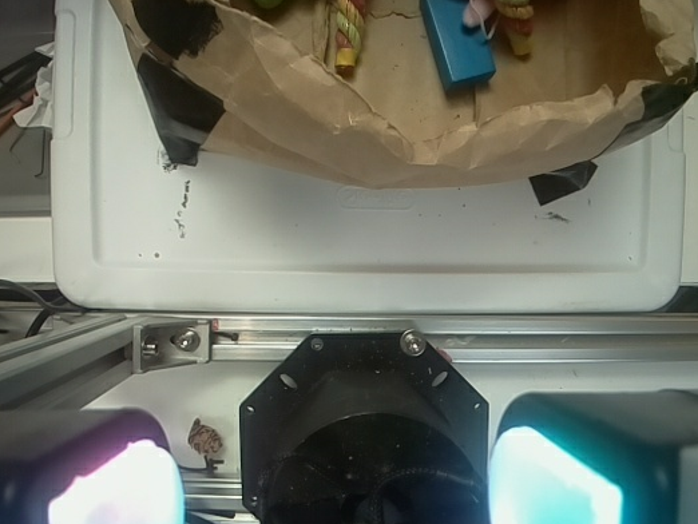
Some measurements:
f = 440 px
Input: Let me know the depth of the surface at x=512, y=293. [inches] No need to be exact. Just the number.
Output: 11
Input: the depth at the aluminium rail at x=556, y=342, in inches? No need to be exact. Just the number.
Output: 11
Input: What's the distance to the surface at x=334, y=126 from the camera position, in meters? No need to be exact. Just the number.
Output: 0.15
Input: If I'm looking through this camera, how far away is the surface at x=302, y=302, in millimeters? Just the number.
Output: 269
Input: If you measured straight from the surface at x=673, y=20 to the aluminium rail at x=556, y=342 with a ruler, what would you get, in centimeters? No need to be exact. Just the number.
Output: 18
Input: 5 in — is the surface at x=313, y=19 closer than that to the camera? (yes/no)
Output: No
